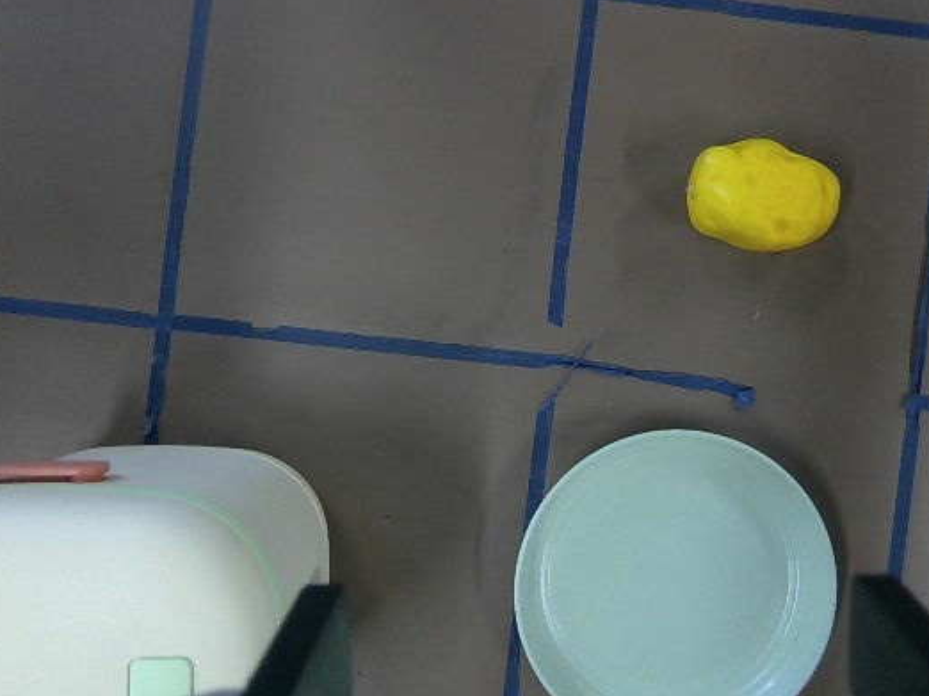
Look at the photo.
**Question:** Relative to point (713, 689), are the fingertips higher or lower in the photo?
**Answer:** higher

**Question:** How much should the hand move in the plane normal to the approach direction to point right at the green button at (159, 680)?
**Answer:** left: 16.6 centimeters, down: 11.4 centimeters

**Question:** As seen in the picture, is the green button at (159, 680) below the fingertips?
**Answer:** yes

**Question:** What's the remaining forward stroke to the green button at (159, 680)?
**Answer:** 16.7 centimeters

